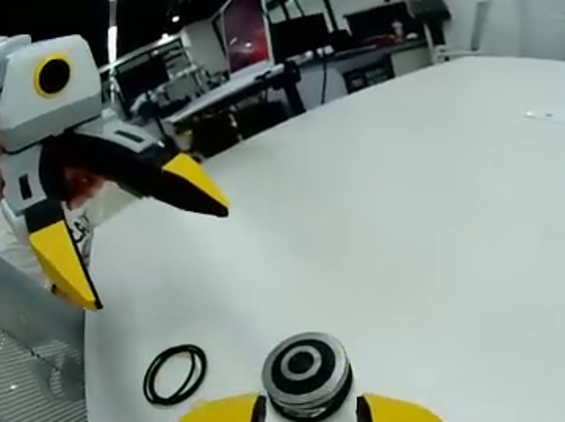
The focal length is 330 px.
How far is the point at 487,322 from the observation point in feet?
0.46

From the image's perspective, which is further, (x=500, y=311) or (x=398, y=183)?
(x=398, y=183)

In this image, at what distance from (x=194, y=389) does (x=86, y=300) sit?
0.08 metres

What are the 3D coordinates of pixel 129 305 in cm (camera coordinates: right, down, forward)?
(-13.9, 8.2, 26.5)

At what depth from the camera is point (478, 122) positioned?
0.36 metres

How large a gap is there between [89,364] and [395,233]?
0.26 m

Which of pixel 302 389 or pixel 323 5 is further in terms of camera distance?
pixel 323 5

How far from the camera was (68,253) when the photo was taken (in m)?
0.13

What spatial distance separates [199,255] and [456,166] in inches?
10.12

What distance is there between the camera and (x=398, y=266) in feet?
0.66

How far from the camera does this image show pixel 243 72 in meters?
0.80

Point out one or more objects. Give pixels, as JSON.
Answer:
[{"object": "loose rubber ring", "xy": [174, 375]}]

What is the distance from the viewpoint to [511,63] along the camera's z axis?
654 mm

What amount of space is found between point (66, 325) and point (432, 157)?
0.41m

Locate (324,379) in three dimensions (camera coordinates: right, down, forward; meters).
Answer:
(0.017, 0.073, 0.130)

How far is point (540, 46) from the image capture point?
1.27m

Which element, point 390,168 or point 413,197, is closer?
point 413,197

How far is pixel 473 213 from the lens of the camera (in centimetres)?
21.8
